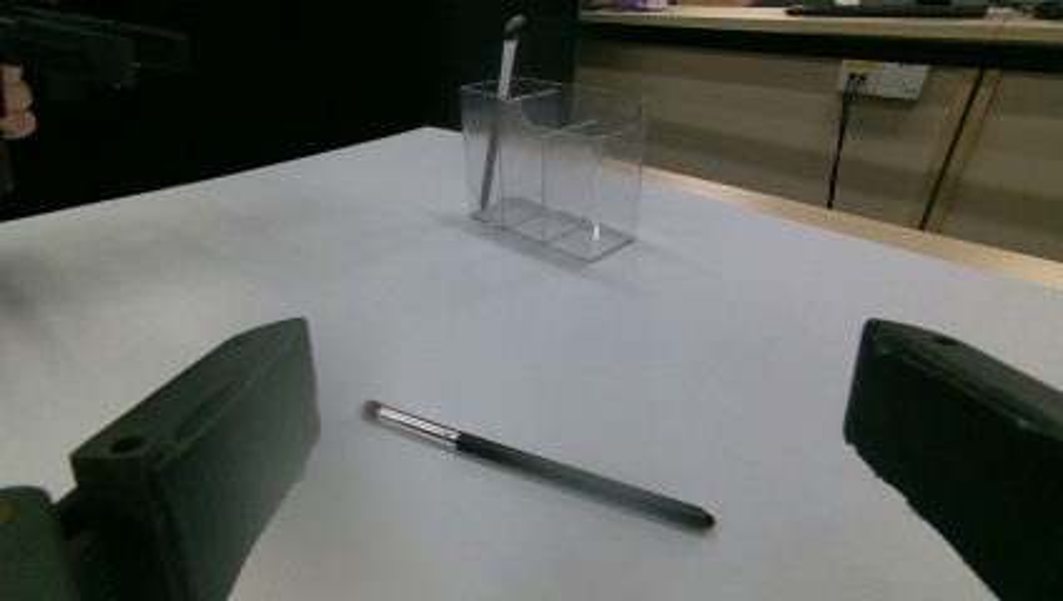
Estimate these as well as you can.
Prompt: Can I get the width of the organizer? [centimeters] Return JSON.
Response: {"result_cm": 12.9}

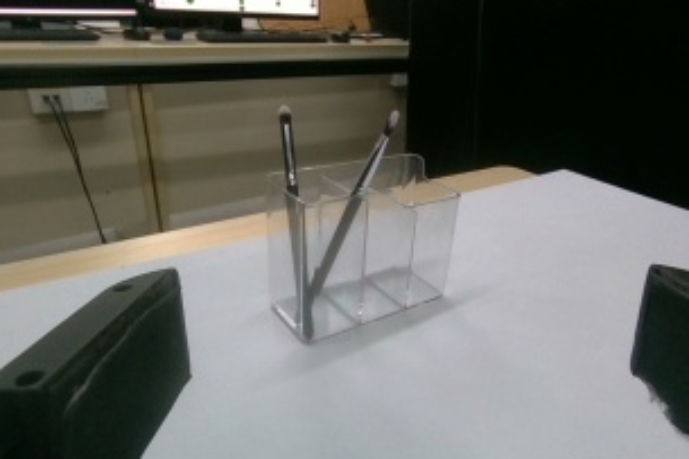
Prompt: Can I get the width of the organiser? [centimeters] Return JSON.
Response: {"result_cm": 13.2}

